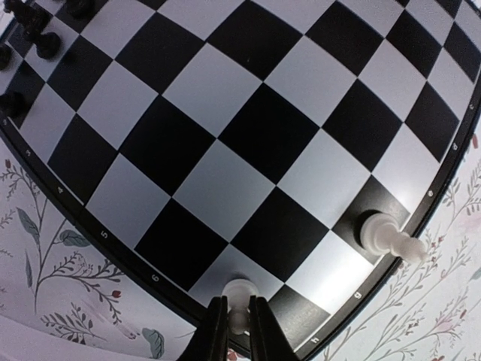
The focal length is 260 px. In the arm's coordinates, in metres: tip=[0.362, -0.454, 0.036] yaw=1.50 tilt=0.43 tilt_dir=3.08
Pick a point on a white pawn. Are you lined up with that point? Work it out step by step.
White pawn: pixel (383, 237)
Where the gripper would land: (239, 291)
Gap right in the picture ~ 0.061 m
Gap up in the picture ~ 0.026 m
Picture right, in the arm's axes = (cos(yaw), sin(yaw)) = (cos(1.50), sin(1.50)) = (0.071, 0.997)
Picture up, in the arm's axes = (-sin(yaw), cos(yaw)) = (-0.997, 0.071)
Move = gap right * picture right + gap up * picture up = 0.061 * (0.071, 0.997) + 0.026 * (-0.997, 0.071) = (-0.022, 0.063) m
Target = tip + move = (0.362, -0.454) + (-0.022, 0.063) = (0.340, -0.391) m
Length of the move = sqrt((-0.022)**2 + 0.063**2) = 0.067 m
Lined up (within 0.02 m)? 0.067 >= 0.02, so no
